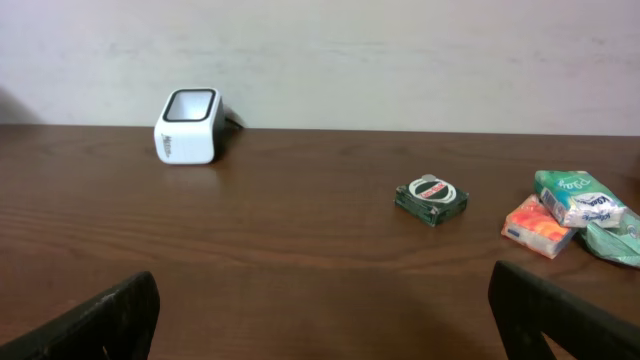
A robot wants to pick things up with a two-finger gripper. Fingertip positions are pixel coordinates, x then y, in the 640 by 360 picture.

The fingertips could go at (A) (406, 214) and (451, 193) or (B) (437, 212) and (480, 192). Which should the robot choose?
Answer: A

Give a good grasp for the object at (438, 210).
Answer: [[393, 195], [461, 220]]

